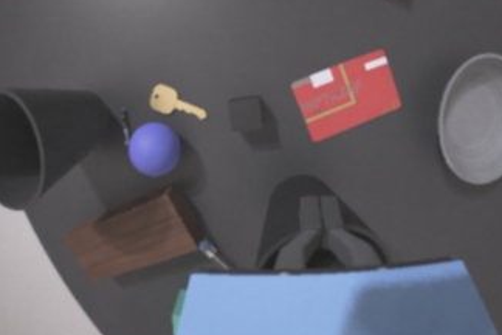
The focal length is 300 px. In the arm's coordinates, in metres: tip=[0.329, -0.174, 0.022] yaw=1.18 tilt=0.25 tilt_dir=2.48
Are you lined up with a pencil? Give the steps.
Pencil: at (214, 255)
Going straight down, the gripper lands at: (294, 149)
Gap right in the image ≈ -0.078 m
Gap up in the image ≈ -0.097 m
Image right, in the arm's axes = (cos(yaw), sin(yaw)) = (cos(1.18), sin(1.18)) = (0.381, 0.925)
Image up, in the arm's axes = (-sin(yaw), cos(yaw)) = (-0.925, 0.381)
Move = gap right × image right + gap up × image up = -0.078 × (0.381, 0.925) + (-0.097) × (-0.925, 0.381) = (0.060, -0.109) m
Goal = tip + move = (0.329, -0.174) + (0.060, -0.109) = (0.389, -0.283) m
Length of the move = √(0.060² + (-0.109)²) = 0.124 m
Lined up (within 0.02 m)? 0.124 ≥ 0.02, so no
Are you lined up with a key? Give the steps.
Key: at (172, 101)
Going straight down, the gripper lands at: (294, 149)
Gap right in the image ≈ -0.102 m
Gap up in the image ≈ 0.047 m
Image right, in the arm's axes = (cos(yaw), sin(yaw)) = (cos(1.18), sin(1.18)) = (0.381, 0.925)
Image up, in the arm's axes = (-sin(yaw), cos(yaw)) = (-0.925, 0.381)
Move = gap right × image right + gap up × image up = -0.102 × (0.381, 0.925) + 0.047 × (-0.925, 0.381) = (-0.082, -0.076) m
Goal = tip + move = (0.329, -0.174) + (-0.082, -0.076) = (0.247, -0.250) m
Length of the move = √((-0.082)² + (-0.076)²) = 0.112 m
Lined up (within 0.02 m)? 0.112 ≥ 0.02, so no
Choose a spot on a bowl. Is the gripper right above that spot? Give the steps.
Bowl: at (484, 118)
Going straight down, the gripper lands at: (294, 149)
Gap right in the image ≈ 0.197 m
Gap up in the image ≈ 0.029 m
Image right, in the arm's axes = (cos(yaw), sin(yaw)) = (cos(1.18), sin(1.18)) = (0.381, 0.925)
Image up, in the arm's axes = (-sin(yaw), cos(yaw)) = (-0.925, 0.381)
Move = gap right × image right + gap up × image up = 0.197 × (0.381, 0.925) + 0.029 × (-0.925, 0.381) = (0.048, 0.193) m
Goal = tip + move = (0.329, -0.174) + (0.048, 0.193) = (0.377, 0.019) m
Length of the move = √(0.048² + 0.193²) = 0.199 m
Lined up (within 0.02 m)? 0.199 ≥ 0.02, so no
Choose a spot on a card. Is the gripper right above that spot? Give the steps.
Card: at (346, 95)
Going straight down, the gripper lands at: (294, 149)
Gap right in the image ≈ 0.045 m
Gap up in the image ≈ 0.047 m
Image right, in the arm's axes = (cos(yaw), sin(yaw)) = (cos(1.18), sin(1.18)) = (0.381, 0.925)
Image up, in the arm's axes = (-sin(yaw), cos(yaw)) = (-0.925, 0.381)
Move = gap right × image right + gap up × image up = 0.045 × (0.381, 0.925) + 0.047 × (-0.925, 0.381) = (-0.026, 0.060) m
Goal = tip + move = (0.329, -0.174) + (-0.026, 0.060) = (0.303, -0.114) m
Length of the move = √((-0.026)² + 0.060²) = 0.065 m
Lined up (within 0.02 m)? 0.065 ≥ 0.02, so no
